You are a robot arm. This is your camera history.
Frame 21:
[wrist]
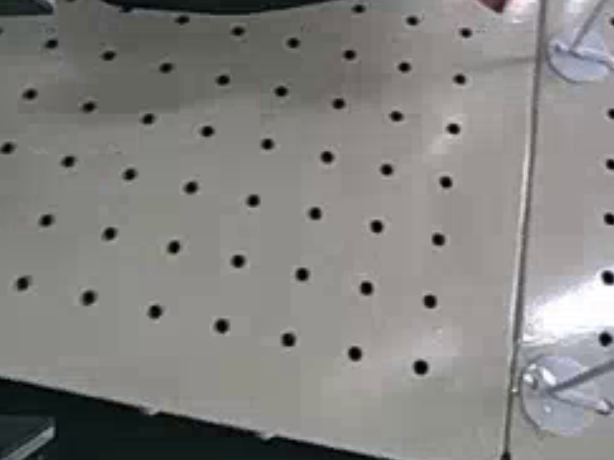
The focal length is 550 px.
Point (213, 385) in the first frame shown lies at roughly 0.23 metres from the camera.
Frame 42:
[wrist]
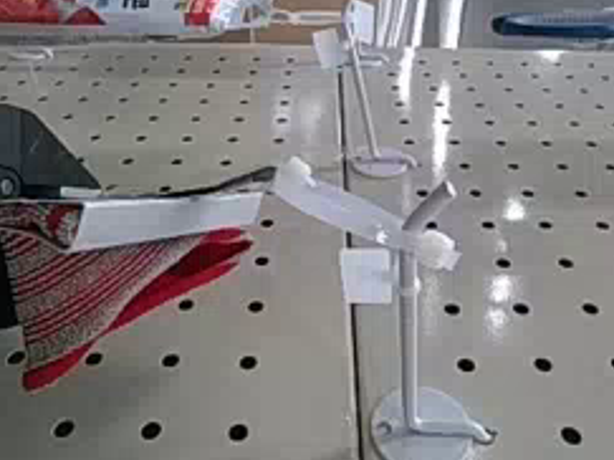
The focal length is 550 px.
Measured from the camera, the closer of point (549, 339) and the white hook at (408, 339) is the white hook at (408, 339).
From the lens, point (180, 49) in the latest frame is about 0.49 metres away.
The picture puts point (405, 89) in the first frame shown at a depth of 0.28 metres.
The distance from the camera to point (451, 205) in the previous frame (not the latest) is 0.26 metres.
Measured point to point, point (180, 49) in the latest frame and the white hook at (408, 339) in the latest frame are 0.41 metres apart.
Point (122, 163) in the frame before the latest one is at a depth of 0.25 metres.
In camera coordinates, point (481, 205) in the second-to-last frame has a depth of 0.26 metres.
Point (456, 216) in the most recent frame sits 0.30 metres from the camera.
